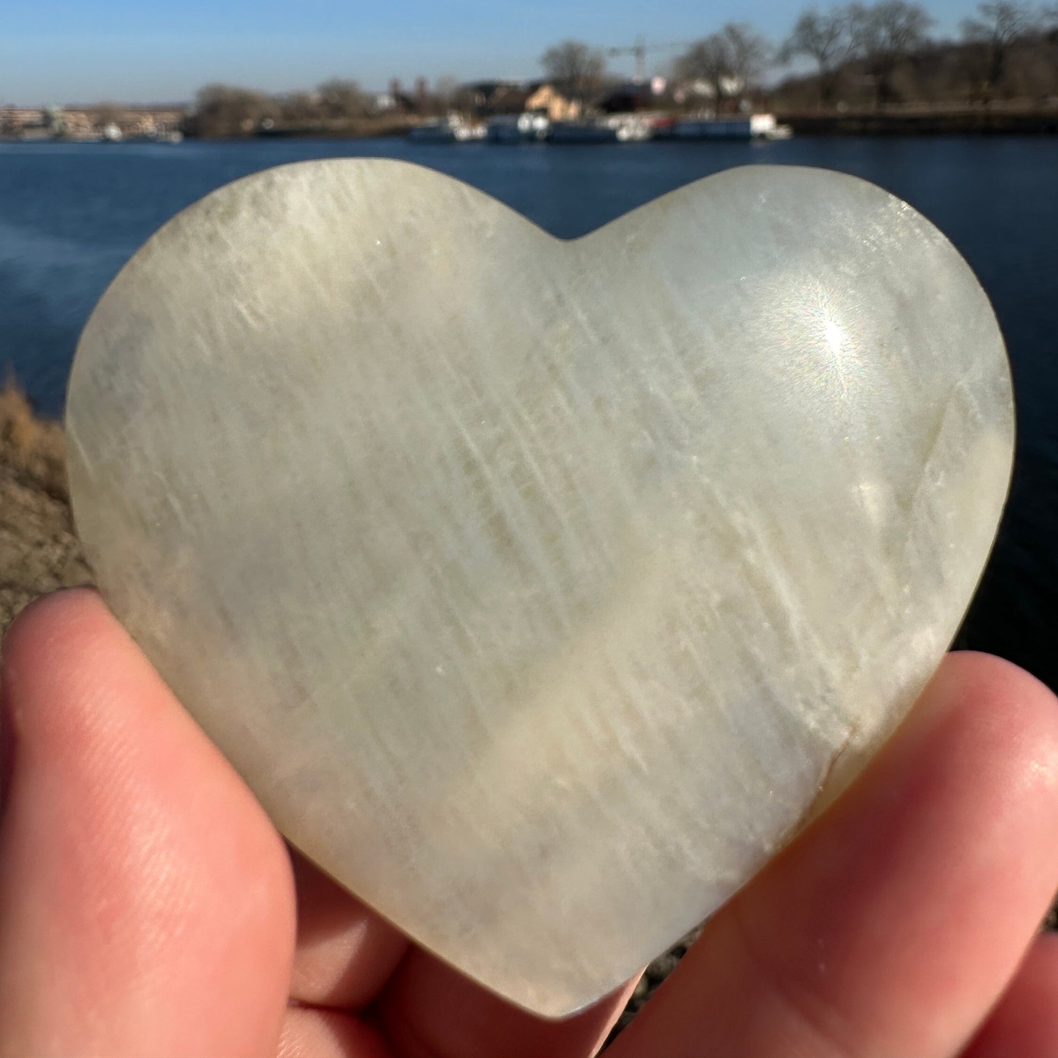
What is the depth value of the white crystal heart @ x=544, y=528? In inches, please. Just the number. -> 3.8
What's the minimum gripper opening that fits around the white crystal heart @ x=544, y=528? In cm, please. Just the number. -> 6.9
